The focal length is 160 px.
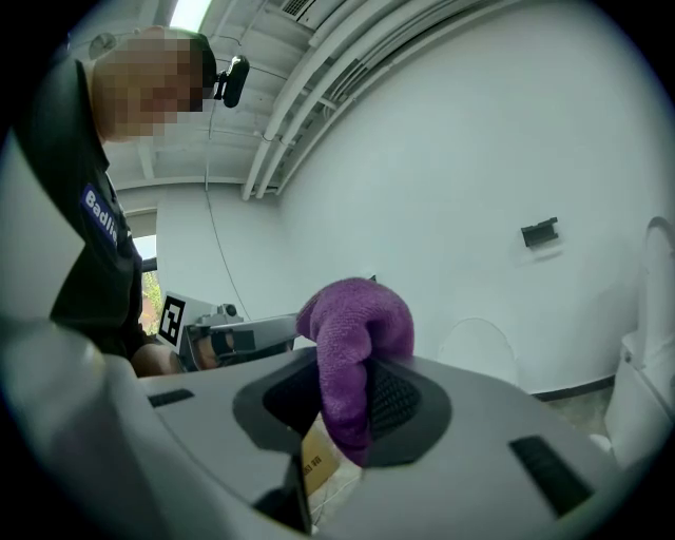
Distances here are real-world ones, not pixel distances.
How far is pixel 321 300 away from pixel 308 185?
1.77 meters

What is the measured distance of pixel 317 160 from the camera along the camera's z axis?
1419mm

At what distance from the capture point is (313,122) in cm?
137.1

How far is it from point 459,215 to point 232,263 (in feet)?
6.71

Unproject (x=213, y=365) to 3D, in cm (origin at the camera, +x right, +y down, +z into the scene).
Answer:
(-14.2, 10.6, 13.2)

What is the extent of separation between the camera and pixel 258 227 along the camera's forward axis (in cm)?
183.5

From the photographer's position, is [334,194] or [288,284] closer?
[334,194]

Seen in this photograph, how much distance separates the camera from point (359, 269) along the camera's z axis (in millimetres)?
1290

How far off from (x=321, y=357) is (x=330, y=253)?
143.8 centimetres

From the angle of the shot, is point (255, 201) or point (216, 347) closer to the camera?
point (216, 347)

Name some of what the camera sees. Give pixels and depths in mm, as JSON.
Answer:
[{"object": "purple terry cloth", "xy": [353, 327], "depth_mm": 76}]

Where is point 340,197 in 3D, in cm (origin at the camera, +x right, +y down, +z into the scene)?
(-1.6, -62.3, 130.4)

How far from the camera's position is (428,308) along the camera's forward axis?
938 millimetres

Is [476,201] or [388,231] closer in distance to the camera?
[476,201]

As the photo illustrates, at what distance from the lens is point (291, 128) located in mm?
1080

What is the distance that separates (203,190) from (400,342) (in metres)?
2.44

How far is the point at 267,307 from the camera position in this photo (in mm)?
1680

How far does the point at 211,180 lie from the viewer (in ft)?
4.65
